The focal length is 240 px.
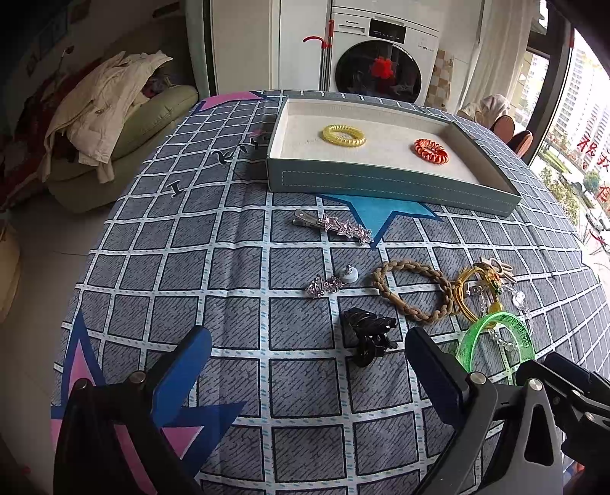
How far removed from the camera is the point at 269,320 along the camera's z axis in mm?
138

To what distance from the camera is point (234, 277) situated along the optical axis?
15.3 cm

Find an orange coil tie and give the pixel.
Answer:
(431, 150)

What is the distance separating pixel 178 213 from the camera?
19.1cm

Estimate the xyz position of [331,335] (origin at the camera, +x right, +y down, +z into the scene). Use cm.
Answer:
(1.4, 4.4, 13.3)

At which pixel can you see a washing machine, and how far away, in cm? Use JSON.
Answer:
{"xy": [377, 65], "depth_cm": 89.3}

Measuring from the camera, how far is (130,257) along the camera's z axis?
16.2 cm

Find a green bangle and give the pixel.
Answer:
(495, 339)

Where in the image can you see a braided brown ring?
(413, 291)

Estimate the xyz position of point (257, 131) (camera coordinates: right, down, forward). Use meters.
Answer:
(-0.069, -0.176, 0.282)

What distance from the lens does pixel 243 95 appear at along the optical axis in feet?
1.315

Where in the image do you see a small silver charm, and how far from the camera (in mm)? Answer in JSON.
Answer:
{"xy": [331, 284], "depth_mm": 150}

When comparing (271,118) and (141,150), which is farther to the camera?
(141,150)

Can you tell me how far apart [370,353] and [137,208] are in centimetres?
25.1

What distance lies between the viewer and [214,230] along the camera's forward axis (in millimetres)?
176

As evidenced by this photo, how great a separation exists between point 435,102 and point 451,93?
16.5 cm

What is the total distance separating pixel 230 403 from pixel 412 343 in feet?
0.327

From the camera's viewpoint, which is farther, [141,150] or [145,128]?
[141,150]

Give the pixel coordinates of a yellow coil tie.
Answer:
(343, 135)

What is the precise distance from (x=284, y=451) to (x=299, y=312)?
3.30 inches

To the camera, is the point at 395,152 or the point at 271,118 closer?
the point at 395,152

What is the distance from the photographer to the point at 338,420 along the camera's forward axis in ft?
0.341

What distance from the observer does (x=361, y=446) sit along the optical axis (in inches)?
3.73
